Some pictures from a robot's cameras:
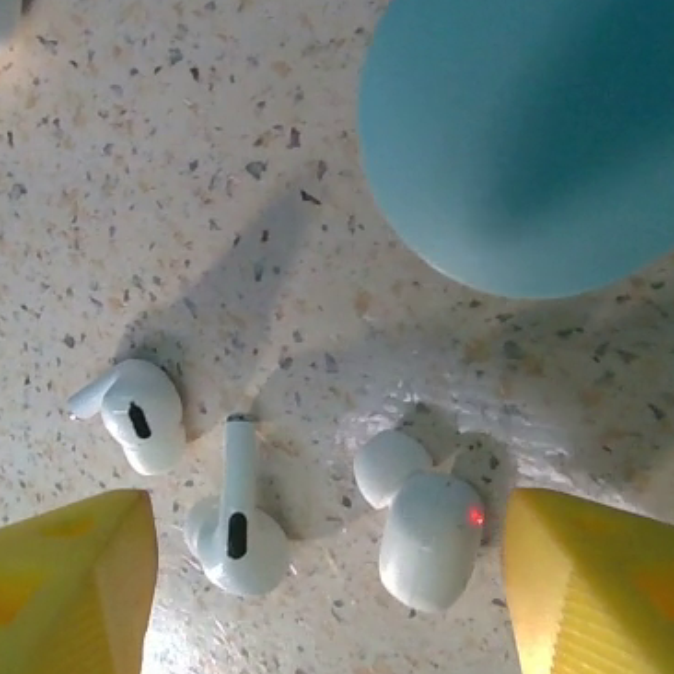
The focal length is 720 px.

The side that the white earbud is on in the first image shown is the left.
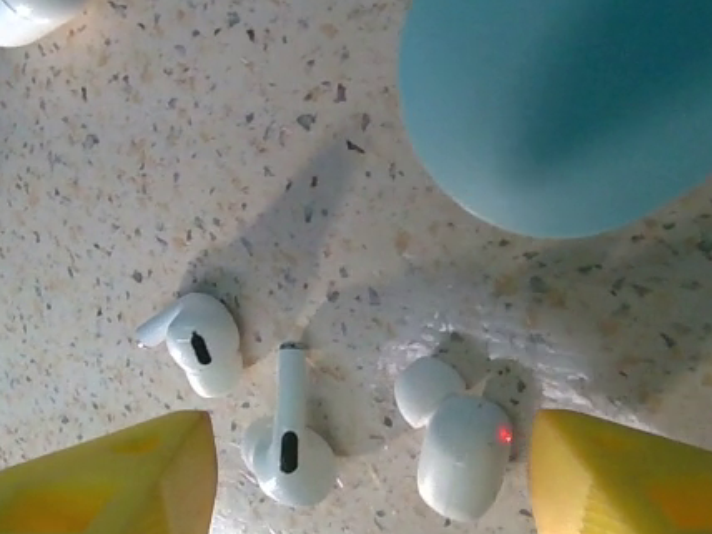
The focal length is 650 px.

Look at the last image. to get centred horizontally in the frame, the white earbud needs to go right.
